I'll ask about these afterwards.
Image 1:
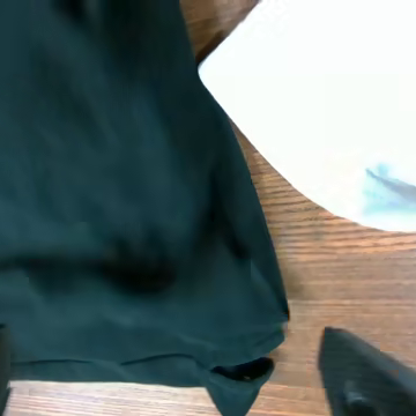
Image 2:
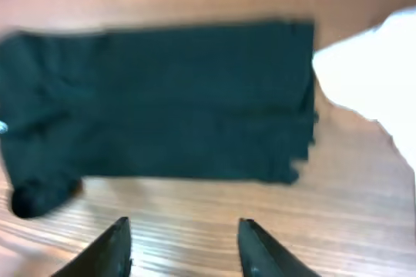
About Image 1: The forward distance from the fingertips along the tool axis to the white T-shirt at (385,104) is 5.9 cm.
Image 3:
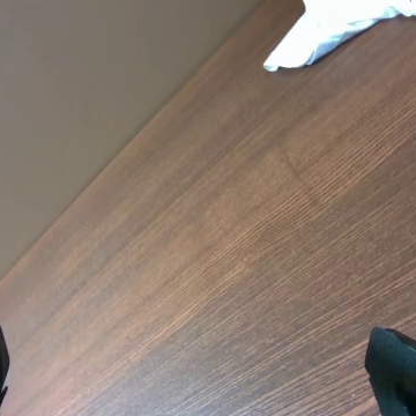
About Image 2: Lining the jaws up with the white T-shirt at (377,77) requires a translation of 24.7 cm to the right and 0.8 cm up.
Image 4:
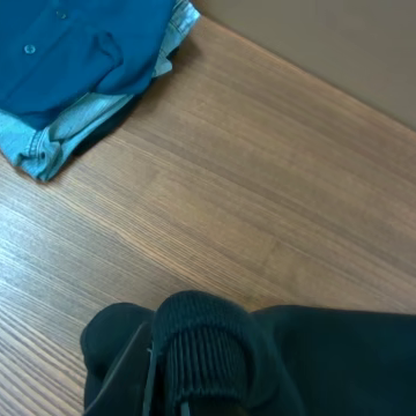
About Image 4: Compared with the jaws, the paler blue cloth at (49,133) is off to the left.
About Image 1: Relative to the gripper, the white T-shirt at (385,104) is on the right.
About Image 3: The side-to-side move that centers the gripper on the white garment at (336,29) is 13.5 cm to the right.
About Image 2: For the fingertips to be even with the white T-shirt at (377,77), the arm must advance 26.2 cm.
